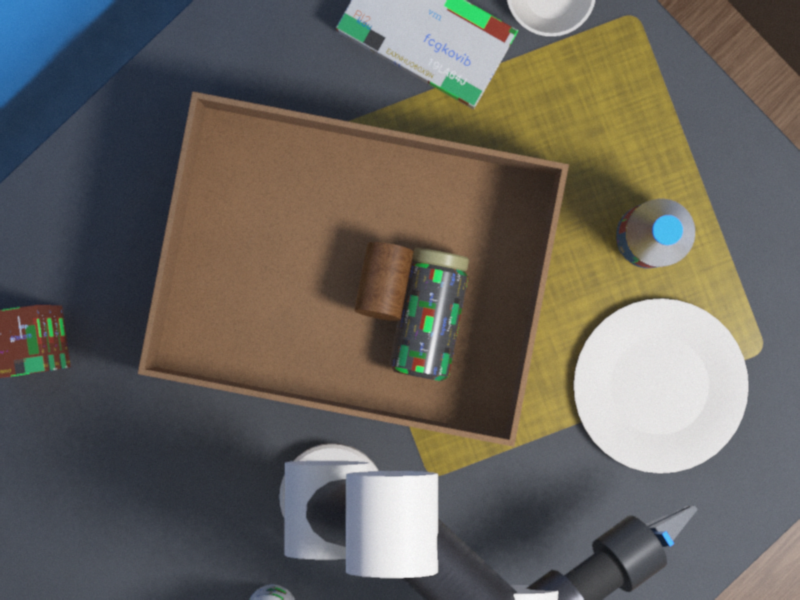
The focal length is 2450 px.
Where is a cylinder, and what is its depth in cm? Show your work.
Location: (383, 281)
Edge pixels: (376, 317), (390, 244)
Span in pixels = √((390 - 376)² + (317 - 244)²) = 74 px
True span ≈ 7.9 cm
Distance = focal length · true span / span in pixels = 2450 · 7.9 / 74 = 261.6 cm
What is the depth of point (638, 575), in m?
2.453
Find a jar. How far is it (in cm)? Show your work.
Location: (430, 315)
Edge pixels: (417, 376), (441, 252)
Span in pixels = √((441 - 417)² + (376 - 252)²) = 126 px
True span ≈ 13.4 cm
Distance = focal length · true span / span in pixels = 2450 · 13.4 / 126 = 260.6 cm
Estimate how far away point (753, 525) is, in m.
2.674
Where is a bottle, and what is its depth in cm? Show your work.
Location: (655, 234)
Edge pixels: (655, 199), (655, 267)
Span in pixels = 267 - 199 = 68 px
True span ≈ 7.0 cm
Distance = focal length · true span / span in pixels = 2450 · 7.0 / 68 = 252.2 cm
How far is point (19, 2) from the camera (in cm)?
239.7
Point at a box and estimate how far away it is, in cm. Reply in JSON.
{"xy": [432, 41], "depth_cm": 263.8}
